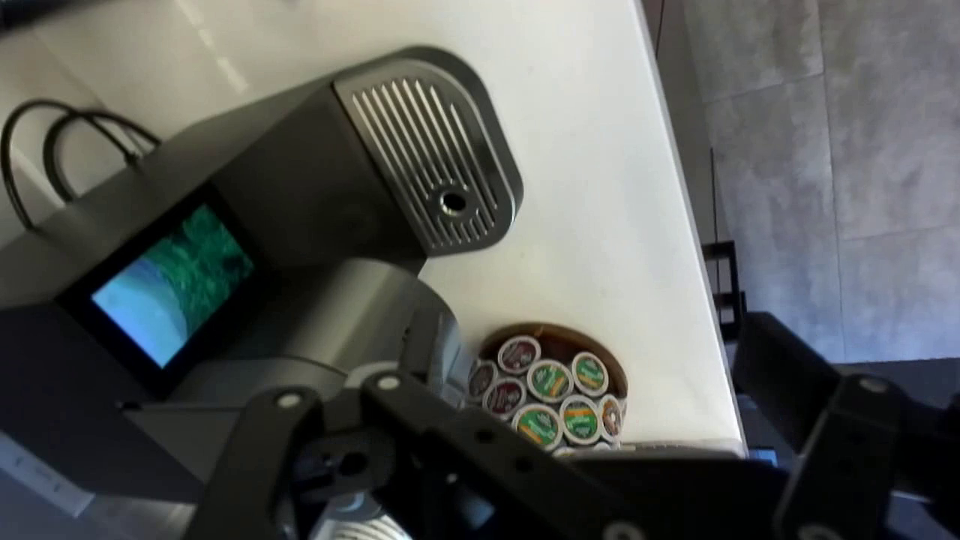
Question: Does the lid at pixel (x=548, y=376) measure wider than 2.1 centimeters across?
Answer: yes

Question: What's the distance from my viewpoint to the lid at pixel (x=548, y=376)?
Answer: 59.8 centimeters

